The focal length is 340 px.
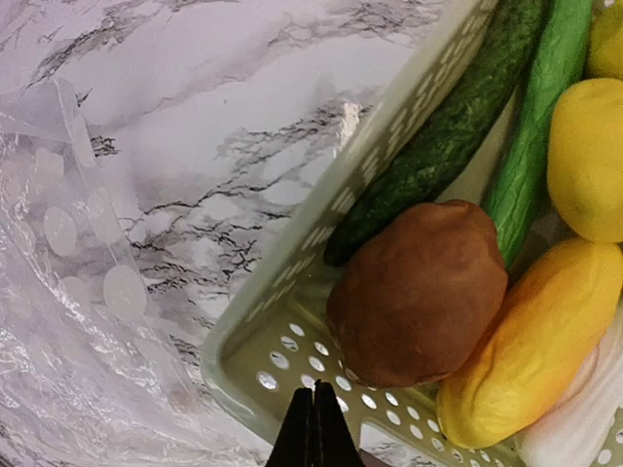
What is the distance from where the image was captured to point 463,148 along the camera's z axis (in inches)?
5.20

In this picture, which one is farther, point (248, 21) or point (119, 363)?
point (119, 363)

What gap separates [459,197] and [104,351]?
242mm

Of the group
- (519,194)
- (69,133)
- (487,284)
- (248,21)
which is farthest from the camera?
(69,133)

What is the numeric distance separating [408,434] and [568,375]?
0.080 meters

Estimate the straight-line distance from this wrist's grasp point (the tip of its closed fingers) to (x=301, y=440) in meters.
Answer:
0.029

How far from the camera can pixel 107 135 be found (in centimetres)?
18.7

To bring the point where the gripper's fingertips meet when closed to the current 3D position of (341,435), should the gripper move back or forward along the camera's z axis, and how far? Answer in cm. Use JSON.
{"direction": "back", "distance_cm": 2.7}

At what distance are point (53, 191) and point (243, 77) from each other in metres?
0.162

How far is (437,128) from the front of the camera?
0.435 ft

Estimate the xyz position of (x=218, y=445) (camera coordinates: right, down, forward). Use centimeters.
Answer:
(-5.6, 14.1, 18.6)

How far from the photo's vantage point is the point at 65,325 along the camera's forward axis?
201 millimetres

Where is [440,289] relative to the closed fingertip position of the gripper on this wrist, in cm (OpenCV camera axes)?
(4.5, -3.2, 1.3)

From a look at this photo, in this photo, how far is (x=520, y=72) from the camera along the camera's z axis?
131 millimetres

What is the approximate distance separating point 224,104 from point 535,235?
7.21 inches

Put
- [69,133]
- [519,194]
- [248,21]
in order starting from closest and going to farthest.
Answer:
1. [519,194]
2. [248,21]
3. [69,133]

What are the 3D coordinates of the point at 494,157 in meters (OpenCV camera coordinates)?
(0.096, -0.037, 0.149)

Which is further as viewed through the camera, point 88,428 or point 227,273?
point 88,428

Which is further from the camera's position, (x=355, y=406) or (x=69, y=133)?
(x=69, y=133)

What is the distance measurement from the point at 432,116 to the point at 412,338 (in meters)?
0.094

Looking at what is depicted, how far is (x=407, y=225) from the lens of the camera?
0.396 ft

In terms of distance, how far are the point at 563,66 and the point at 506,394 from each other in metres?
0.153

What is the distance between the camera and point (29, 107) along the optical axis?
201 millimetres

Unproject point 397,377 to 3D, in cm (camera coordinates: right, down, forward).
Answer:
(3.5, 5.5, 11.4)

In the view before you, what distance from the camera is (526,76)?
0.134 metres

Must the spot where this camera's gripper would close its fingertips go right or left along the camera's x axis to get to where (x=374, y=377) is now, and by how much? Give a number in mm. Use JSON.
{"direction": "right", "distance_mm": 26}

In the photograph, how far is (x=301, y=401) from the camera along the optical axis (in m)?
0.082
